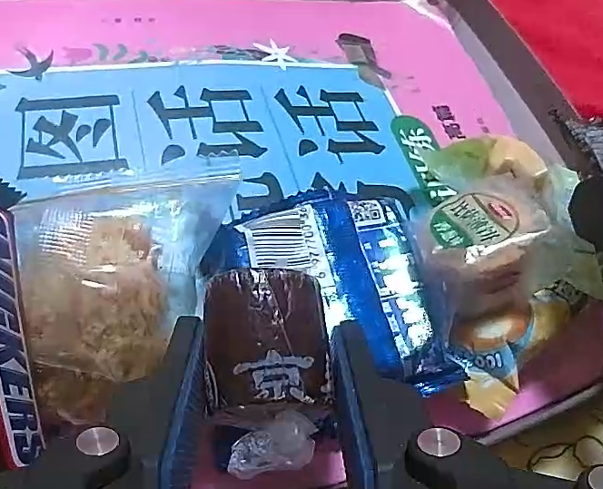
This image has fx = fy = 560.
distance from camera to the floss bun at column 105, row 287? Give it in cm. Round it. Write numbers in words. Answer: twelve centimetres
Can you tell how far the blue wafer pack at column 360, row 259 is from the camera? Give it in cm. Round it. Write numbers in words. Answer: fifteen centimetres
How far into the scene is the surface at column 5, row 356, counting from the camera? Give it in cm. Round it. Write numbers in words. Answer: nine centimetres
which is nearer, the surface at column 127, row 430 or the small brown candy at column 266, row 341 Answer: the surface at column 127, row 430
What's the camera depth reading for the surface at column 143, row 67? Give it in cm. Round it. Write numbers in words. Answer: twenty centimetres
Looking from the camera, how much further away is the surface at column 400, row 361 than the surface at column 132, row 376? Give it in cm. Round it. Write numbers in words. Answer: two centimetres
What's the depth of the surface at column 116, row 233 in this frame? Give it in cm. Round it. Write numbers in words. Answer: thirteen centimetres
